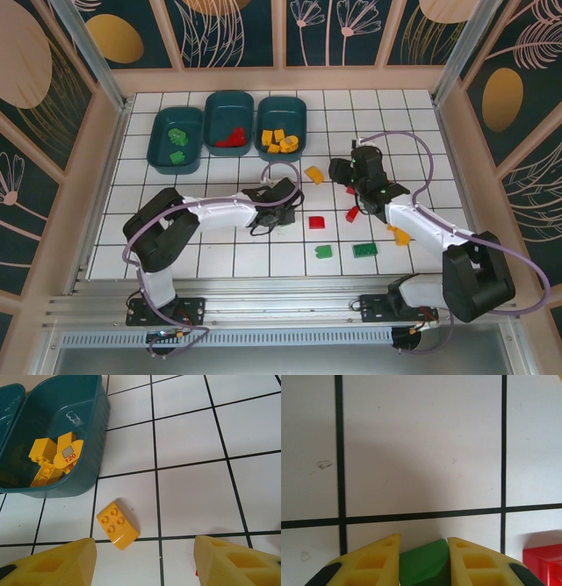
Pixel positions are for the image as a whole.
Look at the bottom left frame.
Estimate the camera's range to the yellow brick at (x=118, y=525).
Around 221 millimetres
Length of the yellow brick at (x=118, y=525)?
Around 58 millimetres
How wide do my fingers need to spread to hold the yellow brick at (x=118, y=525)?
Around 32 millimetres
